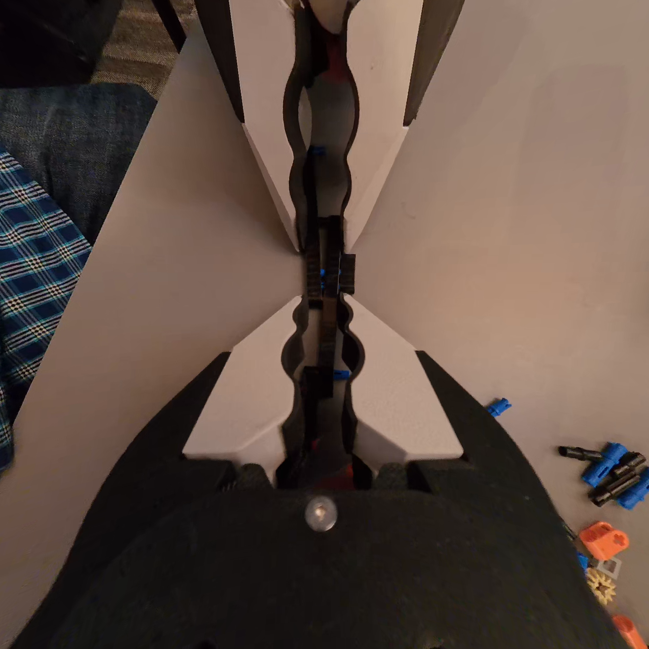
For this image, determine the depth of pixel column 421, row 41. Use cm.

around 9.4 cm

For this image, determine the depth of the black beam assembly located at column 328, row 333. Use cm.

around 14.9 cm

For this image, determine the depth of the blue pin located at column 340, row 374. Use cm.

around 14.5 cm

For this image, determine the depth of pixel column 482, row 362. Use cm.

around 14.4 cm

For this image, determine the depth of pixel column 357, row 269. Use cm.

around 15.9 cm

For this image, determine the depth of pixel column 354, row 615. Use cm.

around 3.9 cm

